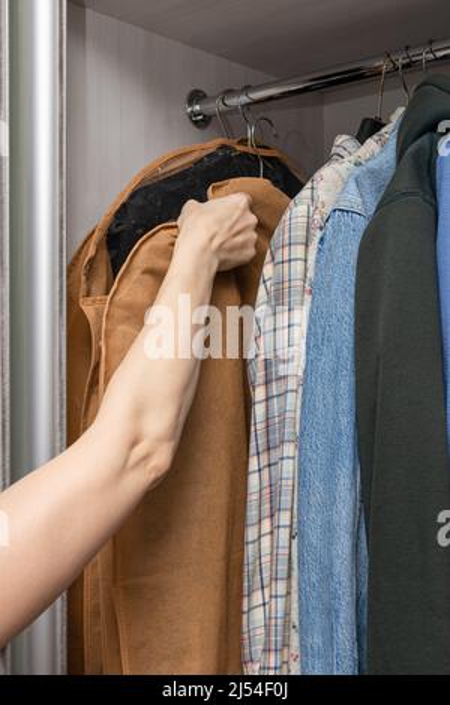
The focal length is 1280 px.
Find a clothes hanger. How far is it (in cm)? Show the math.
Position in the image: (375, 120)
Edge pixels: (363, 143), (389, 53)
Span in pixels = sqrt((389 - 363)^2 + (143 - 53)^2) = 94 px
Real span ≈ 11.8 cm
Distance from the camera = focal length * real span / span in pixels = 1280 * 11.8 / 94 = 160.7 cm
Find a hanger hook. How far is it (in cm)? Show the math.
Position in the image: (381, 83)
Edge pixels: (378, 117), (387, 51)
Span in pixels = sqrt((387 - 378)^2 + (117 - 51)^2) = 67 px
Real span ≈ 8.2 cm
Distance from the camera = focal length * real span / span in pixels = 1280 * 8.2 / 67 = 156.7 cm
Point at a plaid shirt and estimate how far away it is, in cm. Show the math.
Position in the image: (284, 417)
Edge pixels: (257, 674), (338, 138)
Span in pixels = sqrt((338 - 257)^2 + (674 - 138)^2) = 542 px
Real span ≈ 60.5 cm
Distance from the camera = focal length * real span / span in pixels = 1280 * 60.5 / 542 = 142.9 cm
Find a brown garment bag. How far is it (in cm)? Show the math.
Position in the image: (200, 494)
Edge pixels: (159, 669), (213, 188)
Span in pixels = sqrt((213 - 159)^2 + (669 - 188)^2) = 484 px
Real span ≈ 56.2 cm
Distance from the camera = focal length * real span / span in pixels = 1280 * 56.2 / 484 = 148.6 cm
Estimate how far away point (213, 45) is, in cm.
177.7
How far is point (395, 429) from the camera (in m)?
1.240
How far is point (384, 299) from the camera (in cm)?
126.7
